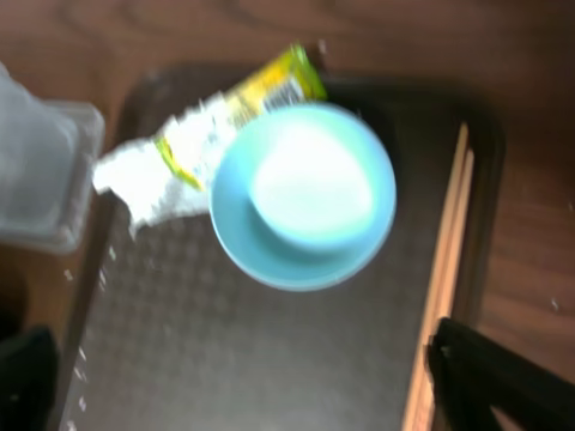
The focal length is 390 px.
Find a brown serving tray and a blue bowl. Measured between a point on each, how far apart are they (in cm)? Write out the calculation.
Brown serving tray: at (213, 352), depth ~ 29.9 cm
Blue bowl: at (296, 268), depth ~ 27.4 cm
Offset in the image plane ~ 9.0 cm
Depth offset = 29.9 - 27.4 = 2.5 cm
Straight-line distance = sqrt(offset in the image plane**2 + depth offset**2) = sqrt(9.0**2 + 2.5**2) = 9.3 cm
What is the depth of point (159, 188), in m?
0.317
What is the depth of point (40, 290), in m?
0.364
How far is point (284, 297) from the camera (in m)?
0.288
